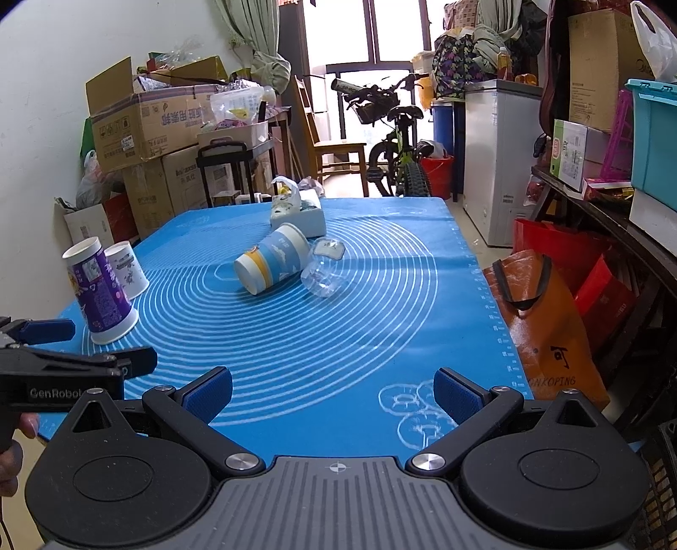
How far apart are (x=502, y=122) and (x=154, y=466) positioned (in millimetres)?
1492

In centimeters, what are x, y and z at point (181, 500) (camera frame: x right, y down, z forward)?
(-2.7, 3.5, 4.0)

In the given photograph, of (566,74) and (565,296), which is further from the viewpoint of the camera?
(566,74)

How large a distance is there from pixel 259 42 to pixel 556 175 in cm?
173.8

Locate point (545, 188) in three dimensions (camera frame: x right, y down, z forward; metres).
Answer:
(0.770, -0.403, 0.958)

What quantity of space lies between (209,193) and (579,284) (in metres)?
1.27

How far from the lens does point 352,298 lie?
1.204 feet

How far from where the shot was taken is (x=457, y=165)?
1887 millimetres

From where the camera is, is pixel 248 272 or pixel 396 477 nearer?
pixel 396 477

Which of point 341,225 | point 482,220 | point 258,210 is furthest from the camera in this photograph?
point 482,220

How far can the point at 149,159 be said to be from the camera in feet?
2.49

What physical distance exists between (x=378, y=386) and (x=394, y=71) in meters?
3.14

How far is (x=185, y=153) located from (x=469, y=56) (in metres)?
1.70

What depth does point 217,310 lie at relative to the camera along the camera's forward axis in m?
0.37

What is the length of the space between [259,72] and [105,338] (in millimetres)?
1792

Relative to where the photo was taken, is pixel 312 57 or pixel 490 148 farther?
pixel 312 57

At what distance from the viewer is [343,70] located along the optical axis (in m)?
2.45

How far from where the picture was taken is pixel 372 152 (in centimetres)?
170.4

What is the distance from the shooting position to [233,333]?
32.7 cm

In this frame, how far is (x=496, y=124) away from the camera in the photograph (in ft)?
3.63

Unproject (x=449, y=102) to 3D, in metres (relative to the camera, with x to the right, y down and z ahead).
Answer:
(0.730, -1.299, 1.737)

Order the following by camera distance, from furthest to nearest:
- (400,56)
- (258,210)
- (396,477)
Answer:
(400,56)
(258,210)
(396,477)

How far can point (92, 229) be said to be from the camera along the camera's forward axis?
948 mm
